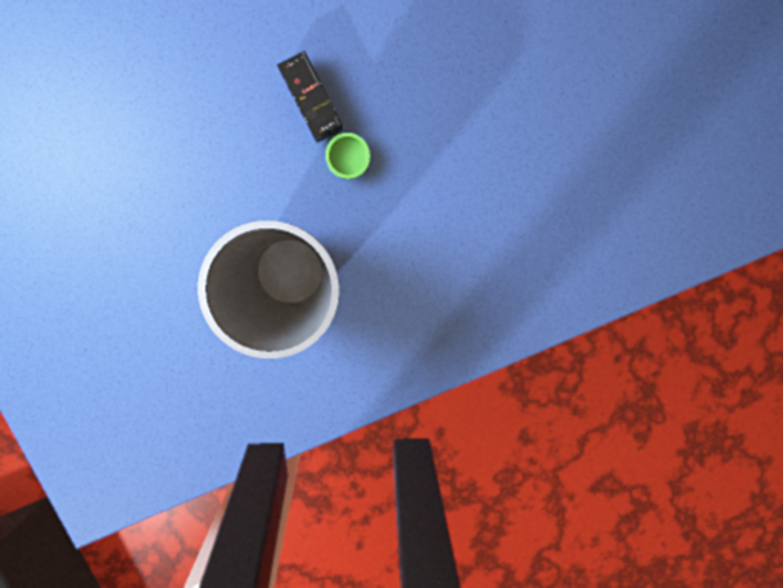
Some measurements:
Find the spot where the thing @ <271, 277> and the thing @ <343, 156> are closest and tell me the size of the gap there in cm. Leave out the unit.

6.0

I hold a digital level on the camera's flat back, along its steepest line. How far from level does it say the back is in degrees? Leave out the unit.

9

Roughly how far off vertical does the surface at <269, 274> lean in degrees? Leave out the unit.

90

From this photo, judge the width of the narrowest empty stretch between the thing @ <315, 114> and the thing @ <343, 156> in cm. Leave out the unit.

0.5

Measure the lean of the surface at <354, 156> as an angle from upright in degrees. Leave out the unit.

90

